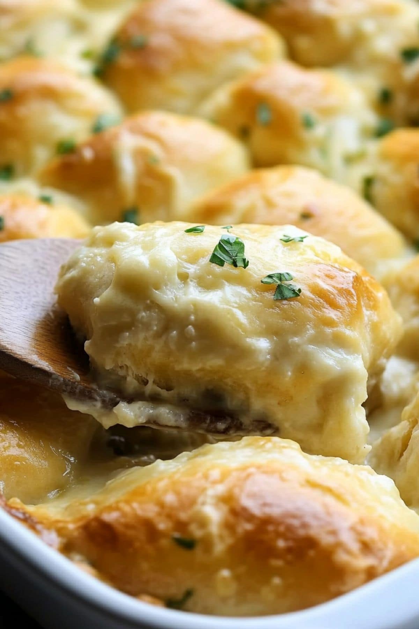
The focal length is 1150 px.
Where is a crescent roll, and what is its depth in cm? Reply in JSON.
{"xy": [232, 331], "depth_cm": 28.6}
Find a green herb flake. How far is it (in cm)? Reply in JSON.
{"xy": [229, 252], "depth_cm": 29.5}
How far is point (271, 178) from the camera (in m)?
0.40
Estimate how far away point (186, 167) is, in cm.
41.4
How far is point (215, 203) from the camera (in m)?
0.40
